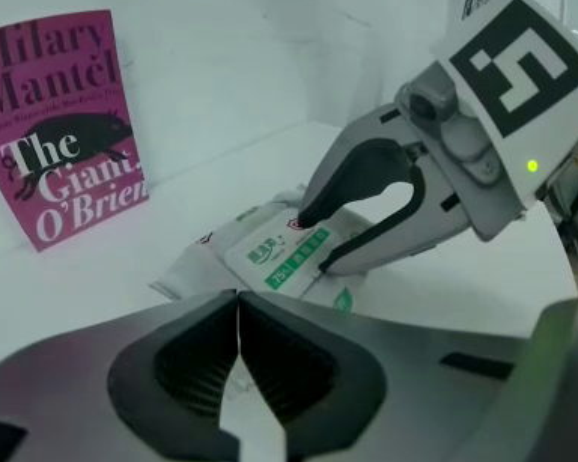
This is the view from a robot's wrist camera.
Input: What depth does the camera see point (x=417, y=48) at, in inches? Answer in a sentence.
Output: From the viewpoint of this photo, point (x=417, y=48) is 48.8 in away.
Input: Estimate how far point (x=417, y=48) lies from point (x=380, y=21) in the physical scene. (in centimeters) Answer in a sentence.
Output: The segment joining point (x=380, y=21) and point (x=417, y=48) has a length of 79.2 cm.
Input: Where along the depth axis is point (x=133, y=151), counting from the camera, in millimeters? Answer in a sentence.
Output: Measured from the camera, point (x=133, y=151) is 219 mm away.
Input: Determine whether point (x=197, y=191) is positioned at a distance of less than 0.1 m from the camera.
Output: No.
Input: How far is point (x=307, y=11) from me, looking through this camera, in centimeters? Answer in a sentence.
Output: From the lens, point (x=307, y=11) is about 37.3 cm away.
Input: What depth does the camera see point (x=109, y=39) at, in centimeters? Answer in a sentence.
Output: From where the picture was taken, point (x=109, y=39) is about 12.6 cm away.
